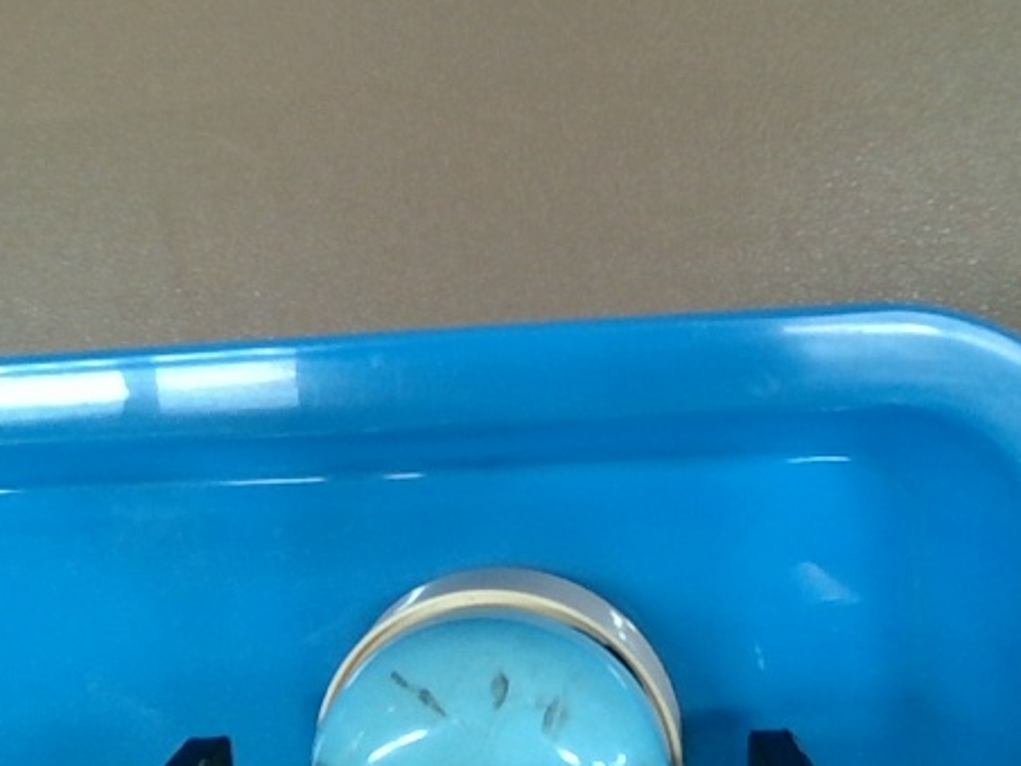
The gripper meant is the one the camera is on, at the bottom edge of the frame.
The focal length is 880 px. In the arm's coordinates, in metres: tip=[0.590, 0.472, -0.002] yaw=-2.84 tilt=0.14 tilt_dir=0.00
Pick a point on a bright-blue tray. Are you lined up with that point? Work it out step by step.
Bright-blue tray: at (868, 518)
Where the gripper would land: (491, 748)
Error right in the picture ≈ 0.067 m
Error up in the picture ≈ 0.045 m
Picture right, in the arm's axes = (cos(yaw), sin(yaw)) = (cos(-2.84), sin(-2.84)) = (-0.955, -0.297)
Picture up, in the arm's axes = (-sin(yaw), cos(yaw)) = (0.297, -0.955)
Move = error right · picture right + error up · picture up = 0.067 · (-0.955, -0.297) + 0.045 · (0.297, -0.955) = (-0.051, -0.063) m
Goal = tip + move = (0.590, 0.472) + (-0.051, -0.063) = (0.539, 0.409) m
Length of the move = √((-0.051)² + (-0.063)²) = 0.081 m
Lined up (within 0.02 m)? 0.081 ≥ 0.02, so no
